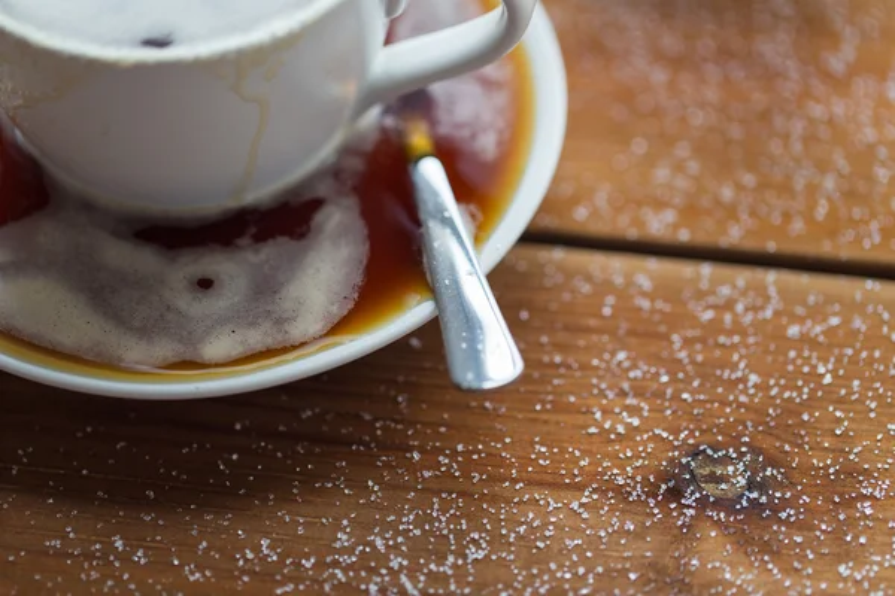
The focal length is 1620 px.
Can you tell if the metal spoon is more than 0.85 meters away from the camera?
no

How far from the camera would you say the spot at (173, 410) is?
0.430 meters

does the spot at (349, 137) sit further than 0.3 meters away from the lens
yes

